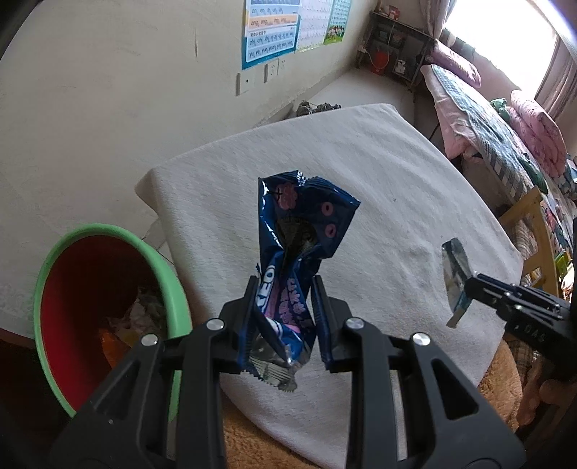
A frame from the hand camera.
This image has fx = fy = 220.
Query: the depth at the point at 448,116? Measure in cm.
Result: 62.5 centimeters.
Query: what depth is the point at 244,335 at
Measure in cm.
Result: 7.4 centimeters.
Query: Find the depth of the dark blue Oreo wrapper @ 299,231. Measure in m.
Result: 0.116 meters.
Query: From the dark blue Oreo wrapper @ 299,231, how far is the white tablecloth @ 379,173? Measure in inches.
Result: 10.4 inches.
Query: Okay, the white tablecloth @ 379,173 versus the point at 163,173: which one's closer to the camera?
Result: The point at 163,173.
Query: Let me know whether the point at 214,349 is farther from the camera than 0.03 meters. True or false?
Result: True.
